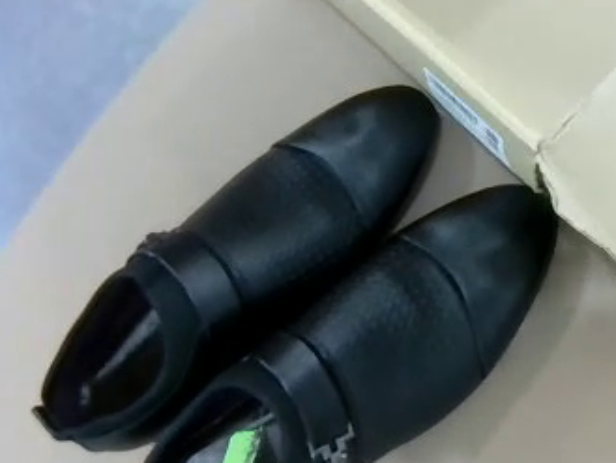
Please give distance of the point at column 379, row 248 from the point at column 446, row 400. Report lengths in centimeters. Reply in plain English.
Measured point to point, the point at column 379, row 248 and the point at column 446, row 400 are 8.6 centimetres apart.
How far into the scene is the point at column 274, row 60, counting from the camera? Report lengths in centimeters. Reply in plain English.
Looking through the camera, the point at column 274, row 60 is about 42.8 centimetres away.
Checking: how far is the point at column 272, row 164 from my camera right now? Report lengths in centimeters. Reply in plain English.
Seen from the camera, the point at column 272, row 164 lies at a depth of 36.8 centimetres.
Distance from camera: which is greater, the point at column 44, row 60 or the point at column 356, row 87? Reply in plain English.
Between the point at column 44, row 60 and the point at column 356, row 87, the one lying at greater depth is the point at column 44, row 60.
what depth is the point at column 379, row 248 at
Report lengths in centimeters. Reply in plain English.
The camera is separated from the point at column 379, row 248 by 35.3 centimetres.
